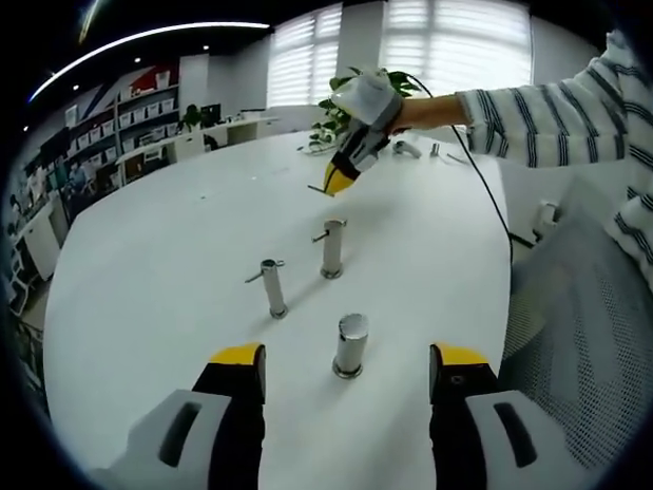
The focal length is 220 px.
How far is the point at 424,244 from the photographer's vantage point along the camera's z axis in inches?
12.42

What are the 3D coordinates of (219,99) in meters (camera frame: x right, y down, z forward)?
(-2.558, -3.372, 3.976)

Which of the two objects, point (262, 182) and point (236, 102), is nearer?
point (262, 182)

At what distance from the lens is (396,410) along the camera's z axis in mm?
133

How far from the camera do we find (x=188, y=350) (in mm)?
168

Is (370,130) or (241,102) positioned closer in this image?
(370,130)

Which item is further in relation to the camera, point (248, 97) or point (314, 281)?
point (248, 97)

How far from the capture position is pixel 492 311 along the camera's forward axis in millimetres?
206

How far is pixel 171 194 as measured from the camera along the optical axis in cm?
47.9

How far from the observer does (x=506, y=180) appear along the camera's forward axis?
1.617 metres

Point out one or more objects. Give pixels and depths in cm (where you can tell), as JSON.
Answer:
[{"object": "plant", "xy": [338, 115], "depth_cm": 76.0}, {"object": "bare metal pin", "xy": [351, 346], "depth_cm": 13.0}, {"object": "striped sleeve", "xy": [540, 109]}]

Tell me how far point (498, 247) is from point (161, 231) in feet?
2.027

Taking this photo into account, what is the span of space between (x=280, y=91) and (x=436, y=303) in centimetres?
418.4

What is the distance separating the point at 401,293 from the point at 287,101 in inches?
156.09

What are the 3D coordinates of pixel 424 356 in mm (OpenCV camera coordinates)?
(88, 102, 171)

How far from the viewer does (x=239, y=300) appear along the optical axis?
224 mm

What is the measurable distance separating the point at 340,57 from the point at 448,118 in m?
3.040

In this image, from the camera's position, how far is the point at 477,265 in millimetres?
275
